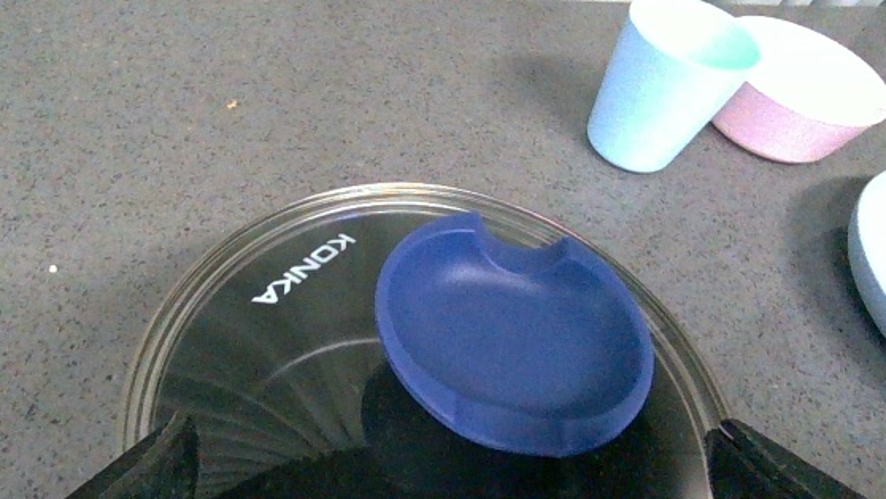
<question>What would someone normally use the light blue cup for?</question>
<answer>A cup like that is normally used for holding drinks.</answer>
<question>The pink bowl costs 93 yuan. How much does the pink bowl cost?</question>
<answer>The pink bowl costs 93 yuan.</answer>
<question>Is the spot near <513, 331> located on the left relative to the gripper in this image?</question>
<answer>No.</answer>
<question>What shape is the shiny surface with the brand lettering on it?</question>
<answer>It is round, like a disc with a metallic rim.</answer>
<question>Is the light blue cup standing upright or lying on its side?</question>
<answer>The light blue cup is standing upright.</answer>
